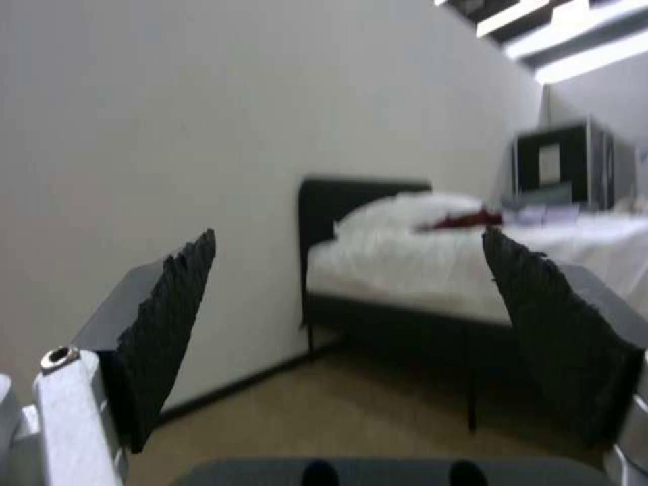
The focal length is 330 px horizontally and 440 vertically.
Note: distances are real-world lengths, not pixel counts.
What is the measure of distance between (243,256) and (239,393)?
1.690 ft

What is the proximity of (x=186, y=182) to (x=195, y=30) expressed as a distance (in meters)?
0.53

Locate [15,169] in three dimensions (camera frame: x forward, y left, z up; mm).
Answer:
(1093, 1035, 181)

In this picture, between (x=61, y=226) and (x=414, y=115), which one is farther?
(x=414, y=115)

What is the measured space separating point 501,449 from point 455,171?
2.39 meters

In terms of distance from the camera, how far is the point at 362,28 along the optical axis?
2234 millimetres

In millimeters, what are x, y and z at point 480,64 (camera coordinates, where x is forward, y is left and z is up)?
(3489, -1686, 1432)

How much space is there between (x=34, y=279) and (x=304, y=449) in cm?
104.6

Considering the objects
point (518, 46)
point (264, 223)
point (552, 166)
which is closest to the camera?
point (264, 223)

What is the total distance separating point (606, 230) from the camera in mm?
926

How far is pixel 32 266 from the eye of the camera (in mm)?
1115

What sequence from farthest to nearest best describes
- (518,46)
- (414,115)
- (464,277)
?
1. (518,46)
2. (414,115)
3. (464,277)

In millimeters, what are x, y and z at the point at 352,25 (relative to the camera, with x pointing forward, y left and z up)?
(2167, -189, 1083)

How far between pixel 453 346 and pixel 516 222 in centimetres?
61.7

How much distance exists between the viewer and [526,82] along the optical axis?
446.0 cm

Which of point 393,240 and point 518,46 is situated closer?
point 393,240

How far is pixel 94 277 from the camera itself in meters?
1.24

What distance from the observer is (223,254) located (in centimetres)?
157.9

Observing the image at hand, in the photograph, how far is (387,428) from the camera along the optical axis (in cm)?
126.0

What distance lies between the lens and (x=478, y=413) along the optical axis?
128.1cm

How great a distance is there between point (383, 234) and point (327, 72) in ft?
3.08

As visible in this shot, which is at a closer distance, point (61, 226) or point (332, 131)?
point (61, 226)

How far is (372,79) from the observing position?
230.0cm
